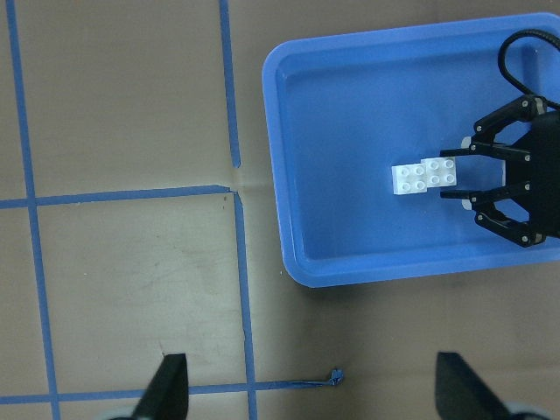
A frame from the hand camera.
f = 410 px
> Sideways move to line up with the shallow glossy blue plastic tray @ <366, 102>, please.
Roughly 8.0 cm to the right.
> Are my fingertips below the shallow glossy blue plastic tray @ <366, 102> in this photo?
Yes.
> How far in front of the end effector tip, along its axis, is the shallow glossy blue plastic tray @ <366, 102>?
Roughly 31.8 cm ahead of the tips.
